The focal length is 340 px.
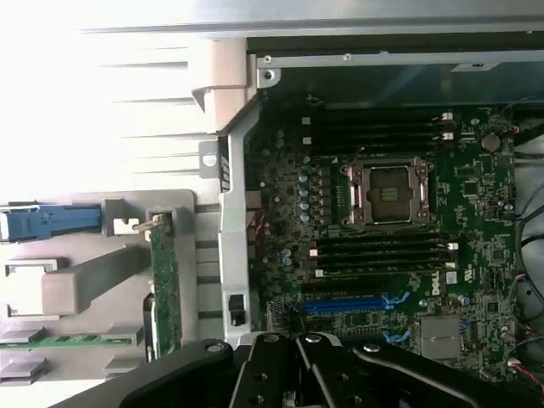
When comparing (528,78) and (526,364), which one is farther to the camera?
(526,364)

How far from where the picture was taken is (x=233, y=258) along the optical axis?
210 mm

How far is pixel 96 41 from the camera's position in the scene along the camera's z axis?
0.370 m

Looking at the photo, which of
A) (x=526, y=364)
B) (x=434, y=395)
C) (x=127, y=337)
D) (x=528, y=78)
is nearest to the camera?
(x=434, y=395)

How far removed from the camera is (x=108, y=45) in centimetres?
37.1

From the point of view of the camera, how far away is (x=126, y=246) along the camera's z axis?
1.198 ft

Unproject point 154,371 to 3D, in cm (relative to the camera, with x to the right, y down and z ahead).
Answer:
(-3.0, 4.3, 8.6)

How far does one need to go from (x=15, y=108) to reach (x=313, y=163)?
334 mm

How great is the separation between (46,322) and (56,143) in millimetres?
198

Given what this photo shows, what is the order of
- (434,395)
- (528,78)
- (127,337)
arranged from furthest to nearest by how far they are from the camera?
(127,337) → (528,78) → (434,395)

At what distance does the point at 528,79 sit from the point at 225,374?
0.333 meters

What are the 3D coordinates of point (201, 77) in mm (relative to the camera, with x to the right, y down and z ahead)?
(-43, -78, 210)

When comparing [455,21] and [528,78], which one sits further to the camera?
[455,21]

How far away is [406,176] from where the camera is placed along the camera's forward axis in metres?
0.362

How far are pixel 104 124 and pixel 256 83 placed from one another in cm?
23.9

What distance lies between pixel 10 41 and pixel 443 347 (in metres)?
0.578

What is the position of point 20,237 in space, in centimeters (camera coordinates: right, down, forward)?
(-16.4, 2.2, 21.7)

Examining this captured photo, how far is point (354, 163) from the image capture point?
1.184 feet

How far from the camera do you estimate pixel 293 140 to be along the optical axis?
0.358m

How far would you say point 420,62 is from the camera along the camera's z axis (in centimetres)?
21.3

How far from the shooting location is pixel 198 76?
8.31 inches

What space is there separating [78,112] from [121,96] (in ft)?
0.167

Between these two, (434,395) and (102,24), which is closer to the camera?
(434,395)
